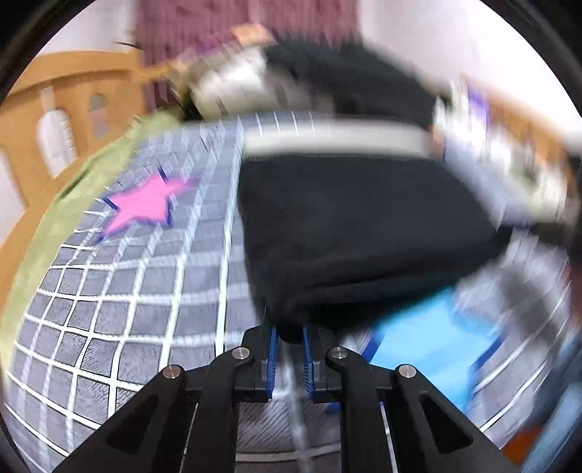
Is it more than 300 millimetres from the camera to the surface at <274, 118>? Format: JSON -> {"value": true}
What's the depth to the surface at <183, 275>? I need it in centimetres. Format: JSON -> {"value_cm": 18.3}
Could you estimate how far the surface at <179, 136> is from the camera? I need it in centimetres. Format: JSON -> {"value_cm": 42.4}
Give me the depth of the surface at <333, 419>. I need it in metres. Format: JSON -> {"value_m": 0.103}
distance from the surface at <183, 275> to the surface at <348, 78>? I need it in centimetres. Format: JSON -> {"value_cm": 54.4}
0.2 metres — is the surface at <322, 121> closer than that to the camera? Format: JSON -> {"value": false}
